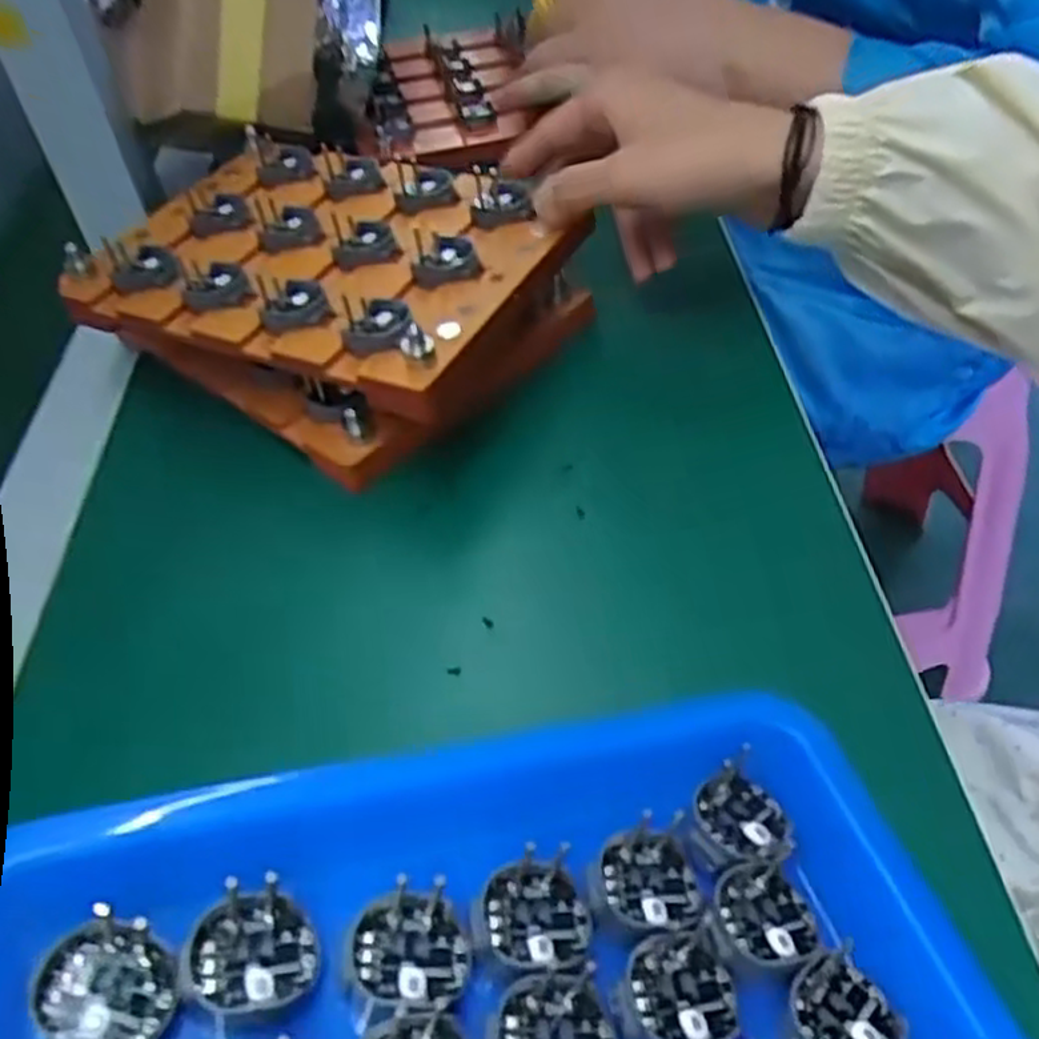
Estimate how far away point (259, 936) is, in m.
0.206
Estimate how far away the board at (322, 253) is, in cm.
40.7
